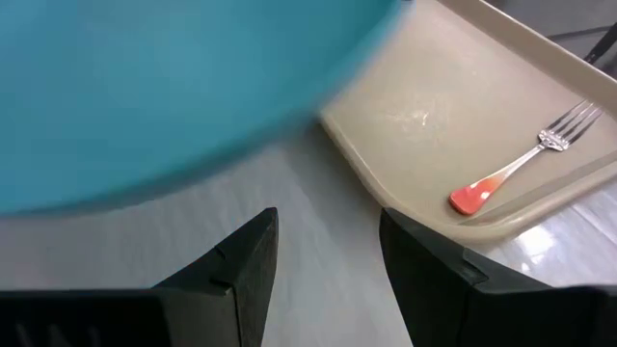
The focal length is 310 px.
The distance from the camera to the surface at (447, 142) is 28 cm.
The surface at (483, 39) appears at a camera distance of 43 cm.
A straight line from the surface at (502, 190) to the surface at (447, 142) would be 6 cm long.
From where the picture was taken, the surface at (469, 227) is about 20 cm away.
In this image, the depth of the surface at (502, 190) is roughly 25 cm.
